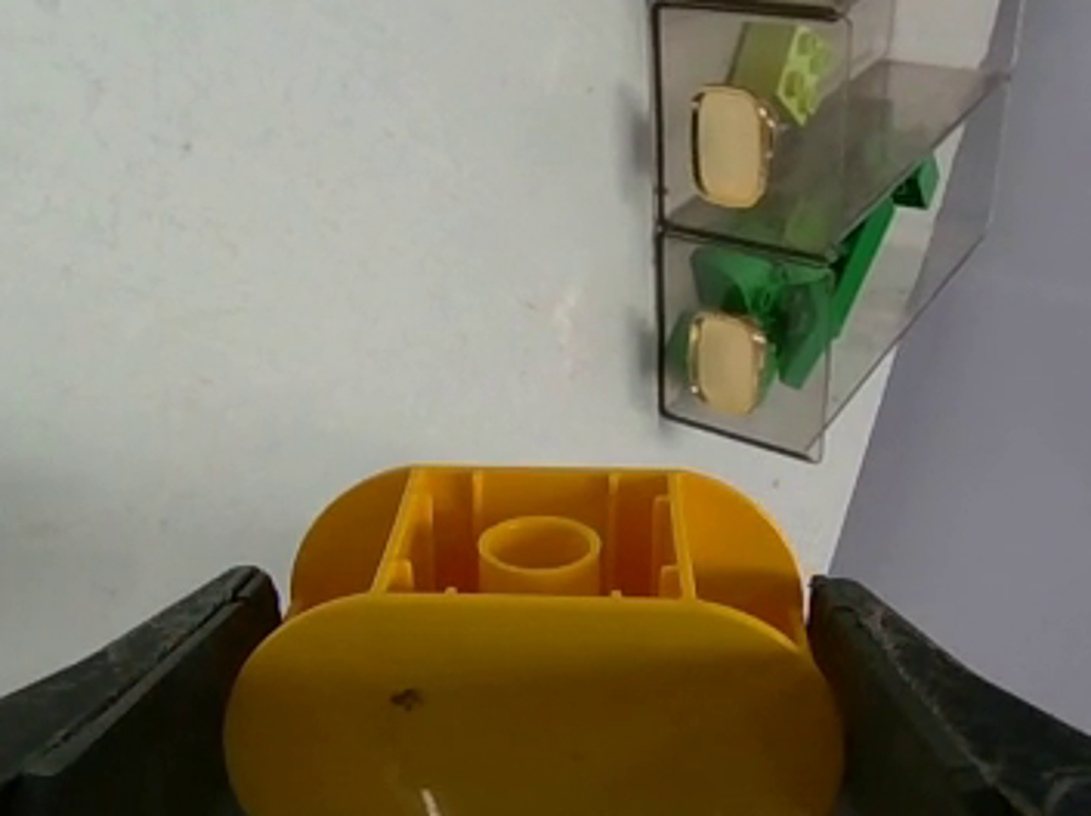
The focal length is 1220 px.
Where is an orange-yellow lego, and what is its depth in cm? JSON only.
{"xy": [533, 718], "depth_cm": 11.5}
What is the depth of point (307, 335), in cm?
29.5
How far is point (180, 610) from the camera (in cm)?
12.8
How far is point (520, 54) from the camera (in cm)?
33.8
